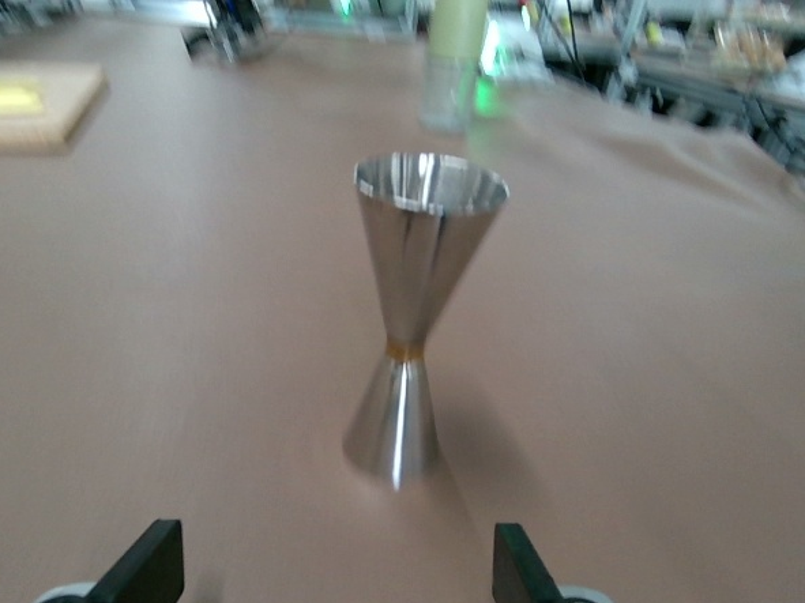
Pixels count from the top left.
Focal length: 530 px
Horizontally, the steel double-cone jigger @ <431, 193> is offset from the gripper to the right.
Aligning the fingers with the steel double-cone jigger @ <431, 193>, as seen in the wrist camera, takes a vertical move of 0.106 m up.
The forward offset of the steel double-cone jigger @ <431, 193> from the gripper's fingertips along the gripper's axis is 0.015 m.
